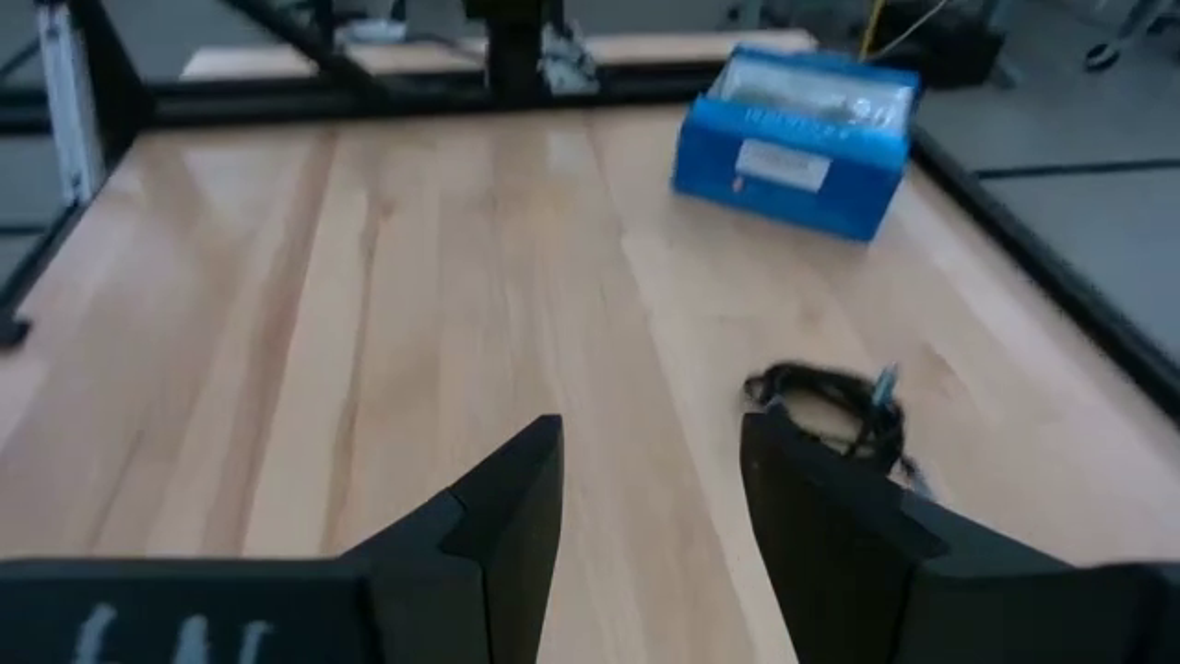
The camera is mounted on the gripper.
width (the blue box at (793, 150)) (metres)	0.162
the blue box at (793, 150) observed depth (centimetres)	43.8
